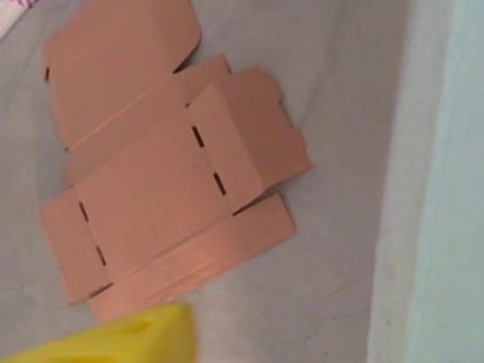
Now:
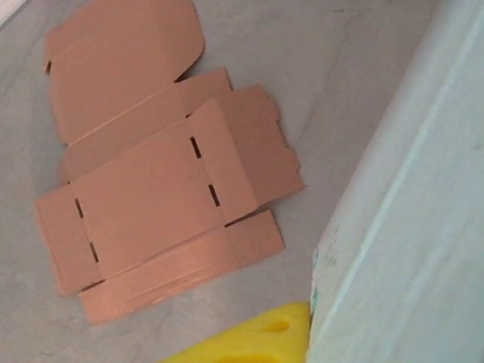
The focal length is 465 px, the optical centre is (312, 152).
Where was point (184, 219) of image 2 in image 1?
[191, 212]
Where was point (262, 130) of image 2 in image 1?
[265, 111]
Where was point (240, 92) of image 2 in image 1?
[239, 74]
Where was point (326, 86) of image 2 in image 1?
[327, 61]
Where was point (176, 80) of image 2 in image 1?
[174, 71]
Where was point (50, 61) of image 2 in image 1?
[48, 68]
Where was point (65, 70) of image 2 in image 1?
[63, 74]
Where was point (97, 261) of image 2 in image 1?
[104, 264]
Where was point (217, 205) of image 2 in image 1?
[223, 194]
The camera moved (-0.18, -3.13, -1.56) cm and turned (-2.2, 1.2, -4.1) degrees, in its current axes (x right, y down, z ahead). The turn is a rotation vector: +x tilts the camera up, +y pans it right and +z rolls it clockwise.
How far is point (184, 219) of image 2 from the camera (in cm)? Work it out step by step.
Match in image 1: (191, 212)
Lens distortion: small
Corrected for the turn = (191, 212) rotated by (2.2, -1.2, 4.1) degrees = (178, 185)
Shift in y = 185 - 219 = -34 px
Pixels from centre = 185 - 152 = 33 px
Depth = (focal length * move down - pixels from centre * move ahead) / shift = (465 * (-3.13) - 33 * (-1.56)) / (-34) = (-1455.45 - (-51.48)) / (-34) = -1403.97 / (-34) = 41.3 cm
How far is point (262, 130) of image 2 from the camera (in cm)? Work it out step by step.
Match in image 1: (265, 111)
Lens distortion: small
Corrected for the turn = (265, 111) rotated by (2.2, -1.2, 4.1) degrees = (259, 89)
Shift in y = 89 - 130 = -41 px
Pixels from centre = 89 - 152 = -63 px
Depth = (focal length * move down - pixels from centre * move ahead) / shift = (465 * (-3.13) - (-63) * (-1.56)) / (-41) = (-1455.45 - 98.28) / (-41) = -1553.73 / (-41) = 37.9 cm
